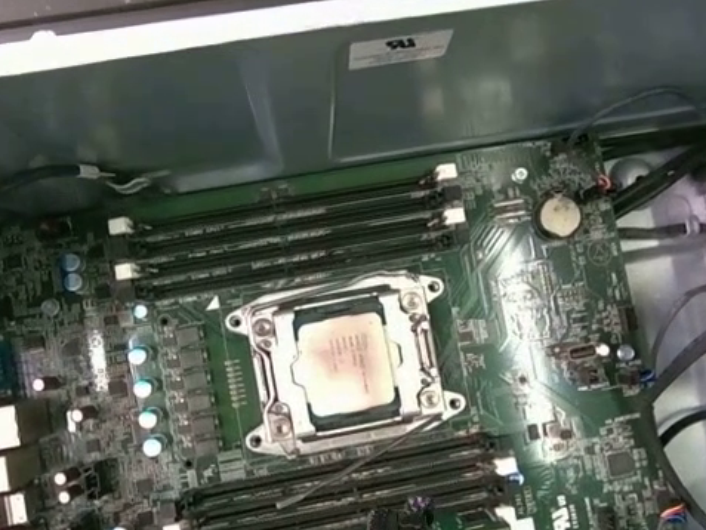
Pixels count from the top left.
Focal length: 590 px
<question>I want to know how far point (101, 45) is from the camera. Measure in millimetres.</question>
<answer>About 131 mm.</answer>
<question>the camera and point (421, 82) less than 500 mm apart?</question>
<answer>Yes.</answer>
<question>What's the distance to point (649, 393) from the camera position? Measure in millimetres.</question>
<answer>About 261 mm.</answer>
<question>Please tell me the depth of the socket near (342, 363) as seen from the camera. Measure in millimetres.</question>
<answer>About 268 mm.</answer>
<question>How far from the camera would you say point (191, 416) is? Measure in millimetres.</question>
<answer>About 263 mm.</answer>
<question>Checking: how far is point (649, 393) from the socket near (342, 363)? Measure in millimetres.</question>
<answer>About 141 mm.</answer>
<question>Need the farther of point (104, 182) and point (631, 136) from the camera.</question>
<answer>Point (631, 136).</answer>
<question>For this image, determine the depth of point (480, 218). Measure in millimetres.</question>
<answer>About 287 mm.</answer>
